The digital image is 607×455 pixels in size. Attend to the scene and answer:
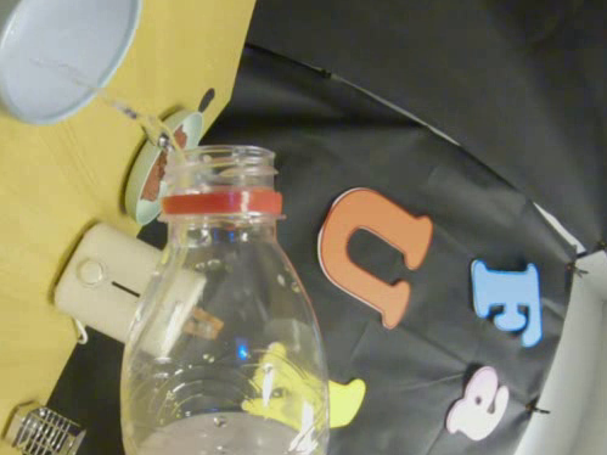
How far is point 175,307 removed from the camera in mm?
93

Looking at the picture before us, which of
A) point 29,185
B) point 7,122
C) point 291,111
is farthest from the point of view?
point 291,111

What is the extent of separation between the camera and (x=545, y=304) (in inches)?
52.31

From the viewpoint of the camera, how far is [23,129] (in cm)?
24.2

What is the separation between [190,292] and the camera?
0.310 ft

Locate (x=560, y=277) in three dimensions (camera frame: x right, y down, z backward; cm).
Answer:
(108.7, 16.3, -141.1)

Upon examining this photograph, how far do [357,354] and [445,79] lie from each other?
2.883ft

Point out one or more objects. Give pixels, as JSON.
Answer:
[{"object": "white cup", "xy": [3, 33]}, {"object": "clear bottle", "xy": [223, 391]}]

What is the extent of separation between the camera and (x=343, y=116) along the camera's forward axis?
1.076m

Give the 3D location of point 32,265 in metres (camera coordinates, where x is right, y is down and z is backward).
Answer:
(-0.278, 0.034, -0.344)

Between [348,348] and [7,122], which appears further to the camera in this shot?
[348,348]

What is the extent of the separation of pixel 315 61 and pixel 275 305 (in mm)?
1095

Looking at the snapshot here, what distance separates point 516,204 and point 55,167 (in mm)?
1413

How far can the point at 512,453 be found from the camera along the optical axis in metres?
1.106

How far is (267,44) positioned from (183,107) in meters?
0.557

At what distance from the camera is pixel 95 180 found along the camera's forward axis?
419mm

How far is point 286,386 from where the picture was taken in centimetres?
9.2

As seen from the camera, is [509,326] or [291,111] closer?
[291,111]
